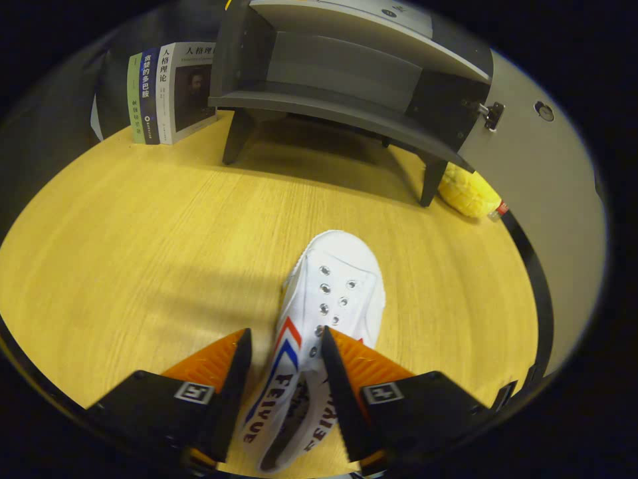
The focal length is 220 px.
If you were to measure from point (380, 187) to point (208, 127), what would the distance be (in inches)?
14.99

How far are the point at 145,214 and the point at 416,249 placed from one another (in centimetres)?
34.7

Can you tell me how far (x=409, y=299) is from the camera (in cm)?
22.0

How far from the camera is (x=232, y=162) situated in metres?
0.294

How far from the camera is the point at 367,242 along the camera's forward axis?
10.11 inches

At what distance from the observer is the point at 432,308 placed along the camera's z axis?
8.66 inches

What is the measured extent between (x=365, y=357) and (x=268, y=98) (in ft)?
0.925

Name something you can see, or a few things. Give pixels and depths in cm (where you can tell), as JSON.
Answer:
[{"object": "white canvas sneaker", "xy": [335, 286]}, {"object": "yellow wood-grain tabletop", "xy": [126, 253], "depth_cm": 16.0}, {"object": "dark grey shoe cabinet", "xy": [339, 73]}]

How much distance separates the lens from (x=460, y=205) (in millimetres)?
382

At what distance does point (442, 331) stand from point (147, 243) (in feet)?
1.130

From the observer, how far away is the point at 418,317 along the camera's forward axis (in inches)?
8.17

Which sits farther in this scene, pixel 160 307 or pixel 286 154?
pixel 286 154

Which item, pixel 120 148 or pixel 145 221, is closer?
pixel 145 221

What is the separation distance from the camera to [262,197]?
259mm

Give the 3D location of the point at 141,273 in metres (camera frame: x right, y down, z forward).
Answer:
(-0.167, 0.035, 0.154)

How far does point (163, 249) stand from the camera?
177 mm

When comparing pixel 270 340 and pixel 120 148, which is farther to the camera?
pixel 120 148

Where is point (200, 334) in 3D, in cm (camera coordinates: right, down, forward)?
(-9.3, 8.8, 14.0)
